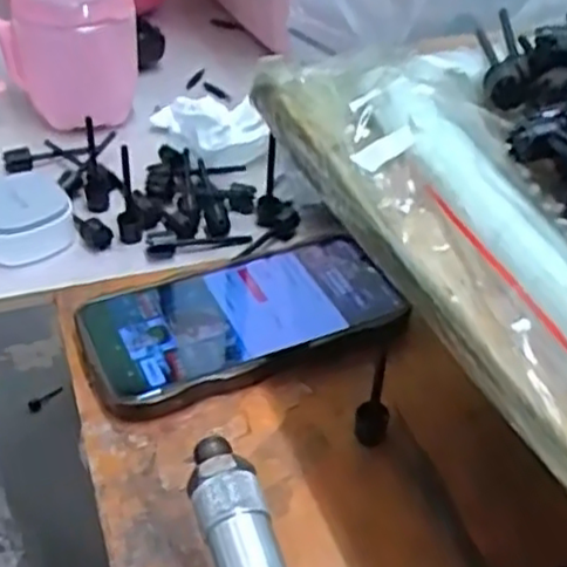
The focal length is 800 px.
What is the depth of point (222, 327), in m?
0.413
